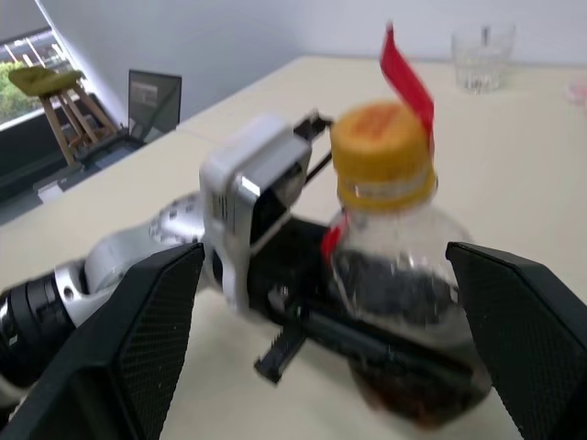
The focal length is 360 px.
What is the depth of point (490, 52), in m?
0.523
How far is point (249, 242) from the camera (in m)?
0.170
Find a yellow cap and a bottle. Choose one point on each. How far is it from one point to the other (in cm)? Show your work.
Yellow cap: at (382, 160), depth: about 10.7 cm
Bottle: at (396, 190), depth: about 11.3 cm
Gap in the image plane: about 1.0 cm
Depth gap = 11.3 - 10.7 = 0.6 cm
Total distance = sqrt(gap in the image plane^2 + depth gap^2) = sqrt(1.0^2 + 0.6^2) = 1.2 cm
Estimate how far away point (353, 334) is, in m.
0.150
